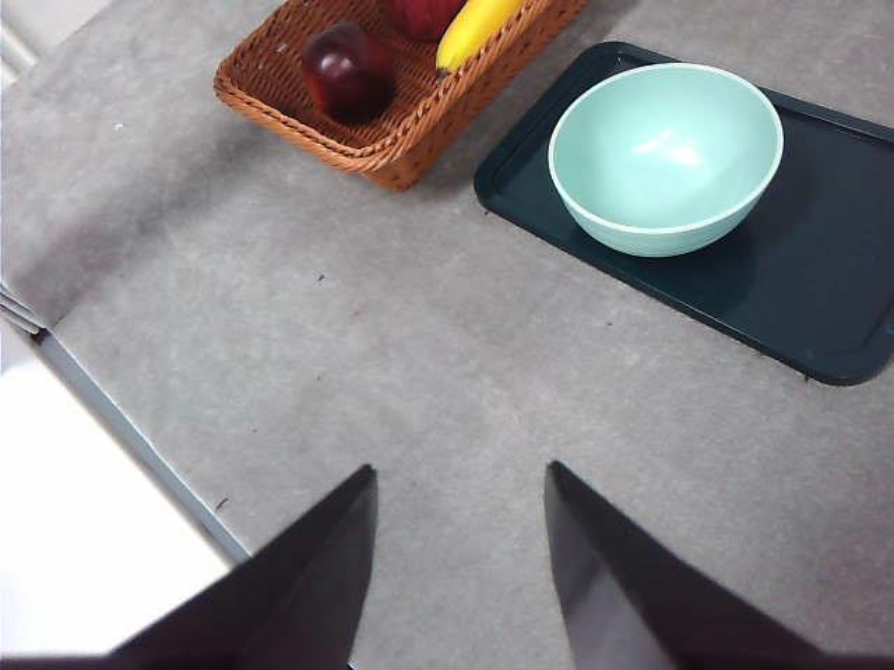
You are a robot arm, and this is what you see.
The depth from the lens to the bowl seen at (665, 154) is 39 cm.
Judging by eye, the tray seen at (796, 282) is 34 cm from the camera.
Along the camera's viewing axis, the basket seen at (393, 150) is 39 cm out.
